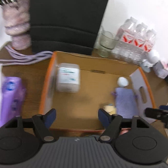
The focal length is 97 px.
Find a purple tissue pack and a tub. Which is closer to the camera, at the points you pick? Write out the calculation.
Purple tissue pack: at (4, 98), depth: about 17.5 cm
Tub: at (68, 77), depth: about 27.6 cm
Depths: 17.5 < 27.6
Closer to the camera: purple tissue pack
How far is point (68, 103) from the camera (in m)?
0.28
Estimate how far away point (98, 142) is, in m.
0.05
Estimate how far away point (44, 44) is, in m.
0.34
